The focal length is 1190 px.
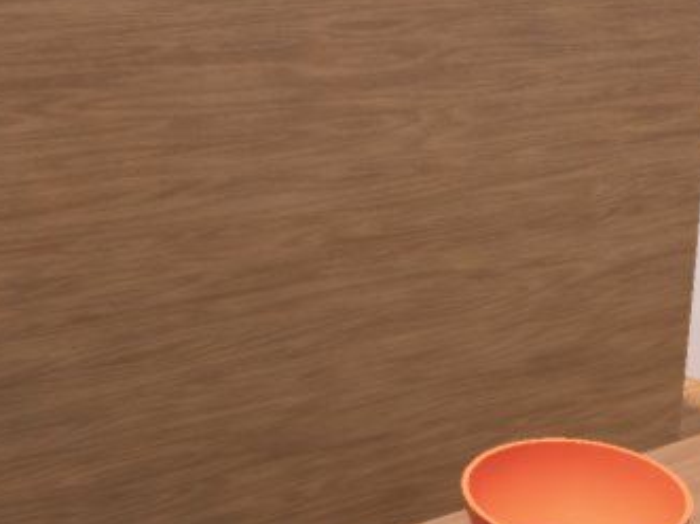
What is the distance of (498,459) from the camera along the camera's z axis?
0.661 metres

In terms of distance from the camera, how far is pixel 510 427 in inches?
43.76

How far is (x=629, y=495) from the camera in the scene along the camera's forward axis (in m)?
0.658

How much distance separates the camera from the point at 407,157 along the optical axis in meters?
0.967

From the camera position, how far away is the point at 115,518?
91.4cm

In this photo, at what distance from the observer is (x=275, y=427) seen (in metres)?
0.971

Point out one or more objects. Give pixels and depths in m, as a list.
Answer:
- bowl (576, 512): 0.667 m

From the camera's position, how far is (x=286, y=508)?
99.9 centimetres
